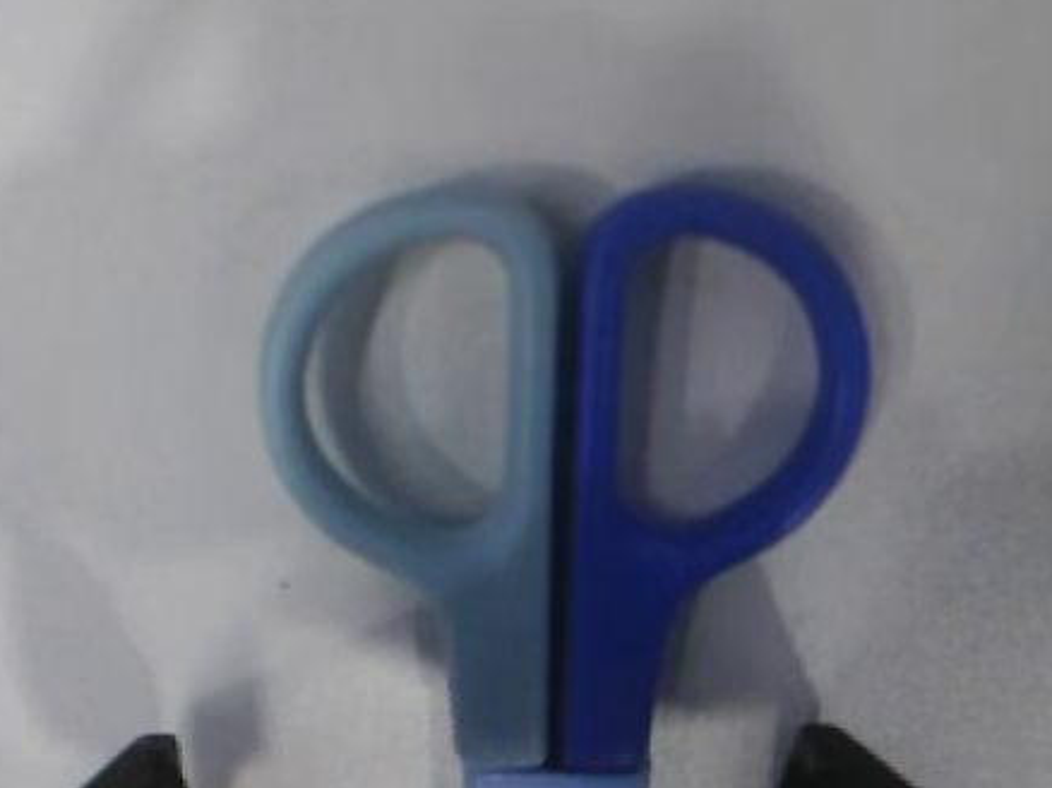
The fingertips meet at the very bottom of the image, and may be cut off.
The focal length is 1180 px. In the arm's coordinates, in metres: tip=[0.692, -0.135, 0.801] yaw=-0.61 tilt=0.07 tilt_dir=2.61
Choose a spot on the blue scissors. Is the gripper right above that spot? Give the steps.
Blue scissors: pixel (556, 637)
Where the gripper would land: (476, 763)
Offset right in the image ≈ 0.008 m
Offset up in the image ≈ 0.017 m
Image right, in the arm's axes = (cos(yaw), sin(yaw)) = (cos(-0.61), sin(-0.61)) = (0.820, -0.573)
Image up, in the arm's axes = (-sin(yaw), cos(yaw)) = (0.573, 0.820)
Move = offset right × image right + offset up × image up = 0.008 × (0.820, -0.573) + 0.017 × (0.573, 0.820) = (0.016, 0.009) m
New position = tip + move = (0.692, -0.135) + (0.016, 0.009) = (0.708, -0.126) m
Length of the move = √(0.016² + 0.009²) = 0.018 m
Lined up (within 0.02 m)? 0.018 < 0.02, so yes
